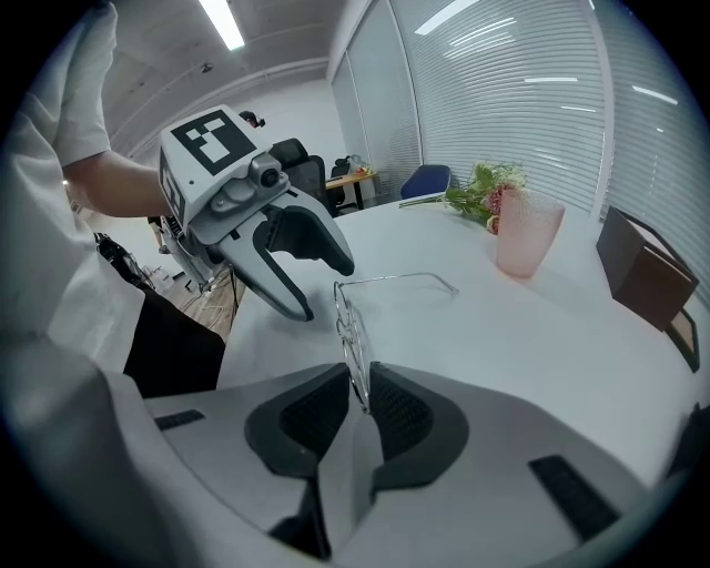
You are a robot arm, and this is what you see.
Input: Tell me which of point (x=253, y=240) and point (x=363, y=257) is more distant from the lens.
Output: point (x=363, y=257)
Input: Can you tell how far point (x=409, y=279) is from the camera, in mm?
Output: approximately 217 mm
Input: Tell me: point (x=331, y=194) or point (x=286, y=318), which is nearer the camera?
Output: point (x=286, y=318)
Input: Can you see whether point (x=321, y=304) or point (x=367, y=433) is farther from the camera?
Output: point (x=321, y=304)
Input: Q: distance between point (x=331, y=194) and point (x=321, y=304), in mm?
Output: approximately 2610 mm
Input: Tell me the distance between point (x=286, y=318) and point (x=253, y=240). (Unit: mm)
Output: approximately 115 mm
